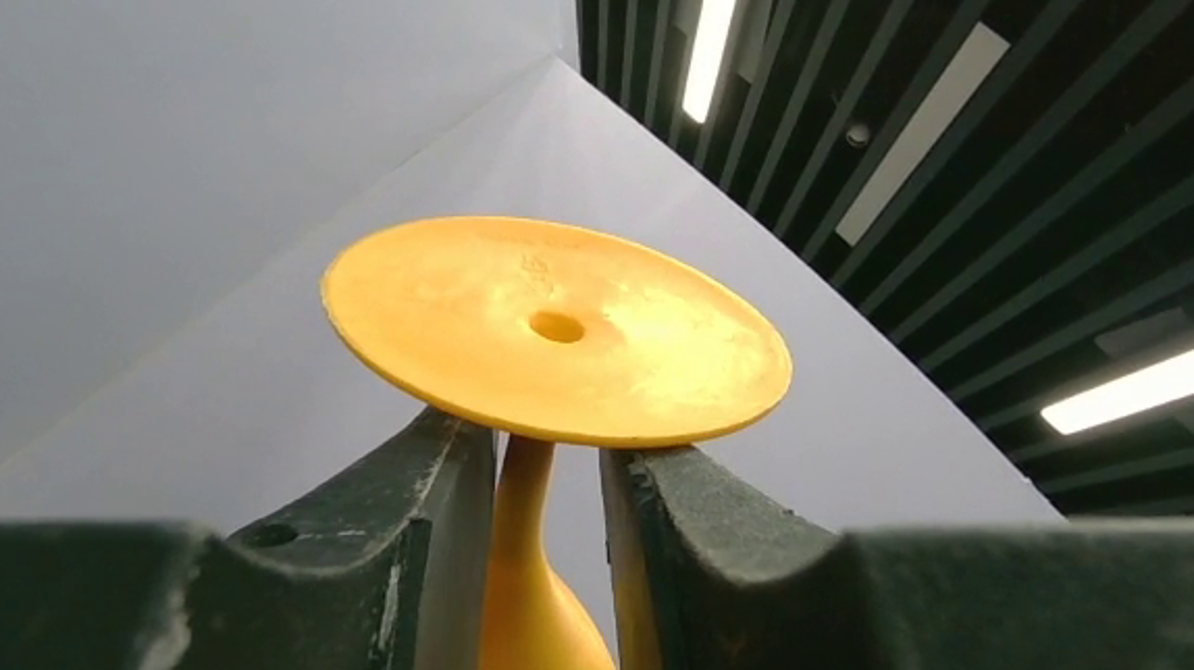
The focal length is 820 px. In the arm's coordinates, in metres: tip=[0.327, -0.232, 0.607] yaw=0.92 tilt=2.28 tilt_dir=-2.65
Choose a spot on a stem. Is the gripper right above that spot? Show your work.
Stem: at (525, 471)
Spot straight below the gripper: (545, 391)
Error right in the picture ≈ 0.010 m (measured parallel to the ground, though from here the point appears left of the landing spot)
Error up in the picture ≈ -0.011 m
Picture right, in the arm's axes = (cos(yaw), sin(yaw)) = (cos(0.92), sin(0.92)) = (0.606, 0.796)
Picture up, in the arm's axes = (-sin(yaw), cos(yaw)) = (-0.796, 0.606)
Move = error right * picture right + error up * picture up = 0.010 * (0.606, 0.796) + (-0.011) * (-0.796, 0.606) = (0.015, 0.001) m
New position = tip + move = (0.327, -0.232) + (0.015, 0.001) = (0.342, -0.231) m
Length of the move = sqrt(0.015^2 + 0.001^2) = 0.015 m
Lined up (within 0.02 m)? 0.015 < 0.02, so yes
